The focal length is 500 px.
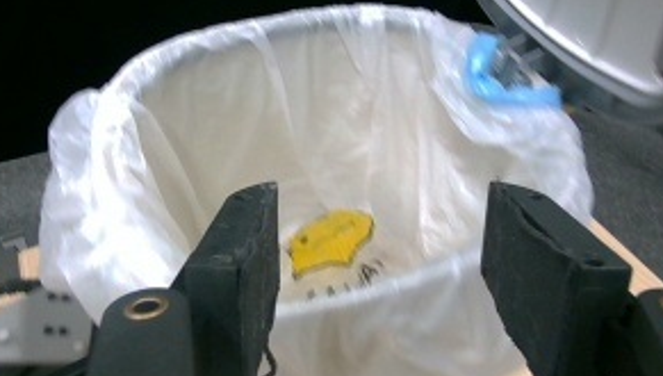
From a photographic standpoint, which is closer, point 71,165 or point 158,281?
point 158,281

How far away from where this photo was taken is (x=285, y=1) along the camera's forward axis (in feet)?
3.83

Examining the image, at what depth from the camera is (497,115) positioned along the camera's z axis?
9.47 inches

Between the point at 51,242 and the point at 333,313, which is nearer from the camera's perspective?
the point at 333,313

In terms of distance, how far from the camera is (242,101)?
11.96 inches

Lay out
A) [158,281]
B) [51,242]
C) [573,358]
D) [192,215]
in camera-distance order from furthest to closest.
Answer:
[192,215], [51,242], [158,281], [573,358]

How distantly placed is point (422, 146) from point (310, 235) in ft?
0.35

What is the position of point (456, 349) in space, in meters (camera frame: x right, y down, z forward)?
(0.048, 0.061, 0.187)

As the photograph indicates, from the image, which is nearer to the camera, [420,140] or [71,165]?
[71,165]

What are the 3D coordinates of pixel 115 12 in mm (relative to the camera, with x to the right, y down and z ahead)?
(-450, -366, 1032)

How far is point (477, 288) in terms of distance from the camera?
0.18 meters

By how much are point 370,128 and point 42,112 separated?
1.04 m

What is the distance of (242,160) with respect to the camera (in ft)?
1.10

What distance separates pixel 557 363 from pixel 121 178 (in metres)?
0.18

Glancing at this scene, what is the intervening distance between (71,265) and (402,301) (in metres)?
0.12

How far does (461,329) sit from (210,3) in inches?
42.26

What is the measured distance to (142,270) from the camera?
16.8 centimetres

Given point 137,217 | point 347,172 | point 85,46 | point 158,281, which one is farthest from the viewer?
point 85,46

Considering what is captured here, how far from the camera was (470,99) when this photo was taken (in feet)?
0.83

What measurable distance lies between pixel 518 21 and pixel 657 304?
21.7 centimetres

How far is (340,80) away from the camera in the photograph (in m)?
0.32

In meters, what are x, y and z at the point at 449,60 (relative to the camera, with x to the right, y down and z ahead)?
(0.065, -0.070, 0.269)

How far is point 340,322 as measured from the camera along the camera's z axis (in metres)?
0.17
